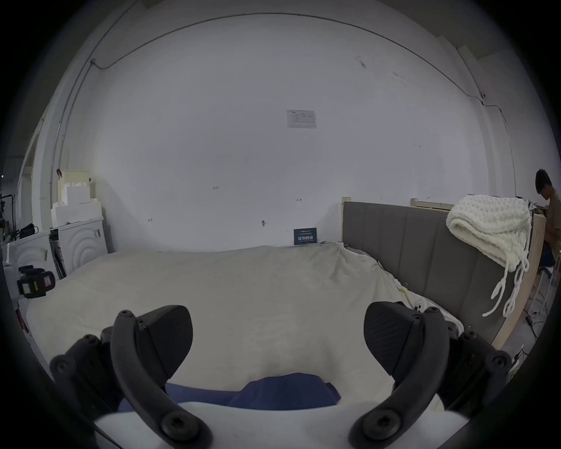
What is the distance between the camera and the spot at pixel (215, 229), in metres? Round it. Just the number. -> 1.19
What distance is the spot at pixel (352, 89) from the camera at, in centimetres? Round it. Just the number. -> 107
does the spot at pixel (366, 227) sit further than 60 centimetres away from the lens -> Yes
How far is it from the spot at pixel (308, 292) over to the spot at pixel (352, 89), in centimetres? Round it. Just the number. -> 164
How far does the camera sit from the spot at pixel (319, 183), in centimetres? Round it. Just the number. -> 120
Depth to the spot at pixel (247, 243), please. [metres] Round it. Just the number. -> 1.22
